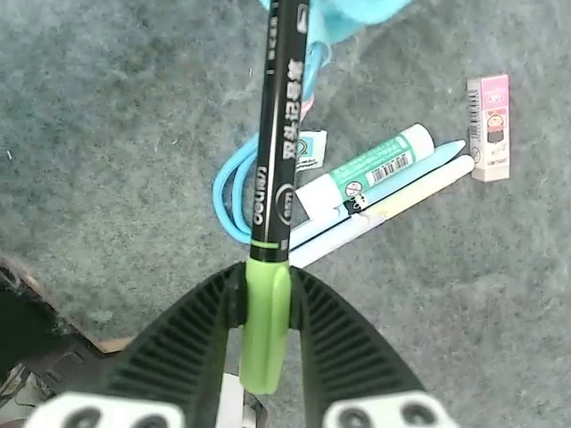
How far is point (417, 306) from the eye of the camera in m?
0.264

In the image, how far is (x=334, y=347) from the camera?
0.317ft

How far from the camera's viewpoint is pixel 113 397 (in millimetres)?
77

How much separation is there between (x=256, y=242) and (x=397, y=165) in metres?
0.137

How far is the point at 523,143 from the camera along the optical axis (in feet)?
0.810

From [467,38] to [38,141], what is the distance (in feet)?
0.816

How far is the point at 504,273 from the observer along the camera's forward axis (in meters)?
0.264

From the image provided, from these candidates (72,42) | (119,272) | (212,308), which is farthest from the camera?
(119,272)

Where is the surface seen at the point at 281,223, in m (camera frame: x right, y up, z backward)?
(-0.004, -0.003, -0.121)

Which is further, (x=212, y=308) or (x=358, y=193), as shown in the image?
(x=358, y=193)

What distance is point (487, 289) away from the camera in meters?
0.265

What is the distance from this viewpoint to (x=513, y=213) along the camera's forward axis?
256 mm

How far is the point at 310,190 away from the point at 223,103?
0.069 metres

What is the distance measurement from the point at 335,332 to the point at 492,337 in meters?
0.219

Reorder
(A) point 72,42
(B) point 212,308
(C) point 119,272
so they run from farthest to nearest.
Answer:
(C) point 119,272, (A) point 72,42, (B) point 212,308

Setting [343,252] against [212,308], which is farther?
[343,252]

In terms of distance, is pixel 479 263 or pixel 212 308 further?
pixel 479 263

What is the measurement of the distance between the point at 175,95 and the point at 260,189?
13.3 cm

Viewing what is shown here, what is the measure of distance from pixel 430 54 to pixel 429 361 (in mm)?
197

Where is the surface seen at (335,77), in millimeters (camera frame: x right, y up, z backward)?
(24, 78, -229)

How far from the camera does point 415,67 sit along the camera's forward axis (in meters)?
0.232

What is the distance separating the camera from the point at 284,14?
113mm

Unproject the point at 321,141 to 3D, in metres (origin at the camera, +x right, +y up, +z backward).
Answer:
(0.016, 0.043, -0.234)
